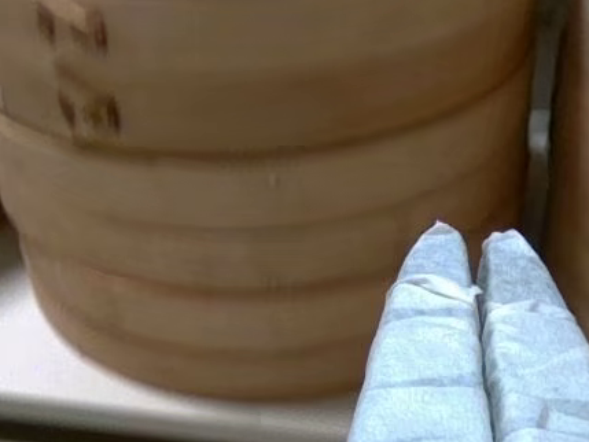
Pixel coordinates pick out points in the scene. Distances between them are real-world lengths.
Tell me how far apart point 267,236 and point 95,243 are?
0.08m

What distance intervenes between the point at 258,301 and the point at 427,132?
101 mm

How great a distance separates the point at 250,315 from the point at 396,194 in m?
0.08

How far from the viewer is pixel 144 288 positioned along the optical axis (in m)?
0.40

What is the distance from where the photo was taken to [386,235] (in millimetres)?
376

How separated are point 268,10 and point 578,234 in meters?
0.18

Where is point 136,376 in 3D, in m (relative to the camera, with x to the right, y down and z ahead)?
(-0.076, 0.076, 0.440)

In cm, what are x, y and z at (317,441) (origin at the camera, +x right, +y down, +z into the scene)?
(1.1, 10.4, 41.4)

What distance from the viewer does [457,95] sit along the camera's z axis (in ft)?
1.19

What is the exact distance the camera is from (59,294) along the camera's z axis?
0.44 m

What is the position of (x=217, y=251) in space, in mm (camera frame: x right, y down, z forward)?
(-30, 13, 370)

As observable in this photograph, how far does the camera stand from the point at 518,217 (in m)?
0.47

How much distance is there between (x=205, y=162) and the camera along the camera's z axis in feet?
1.14

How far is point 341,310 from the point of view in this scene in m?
0.39

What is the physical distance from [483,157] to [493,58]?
0.04 meters

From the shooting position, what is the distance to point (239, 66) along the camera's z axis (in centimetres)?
32.5

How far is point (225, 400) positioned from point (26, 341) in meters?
0.12

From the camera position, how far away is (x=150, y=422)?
435 mm
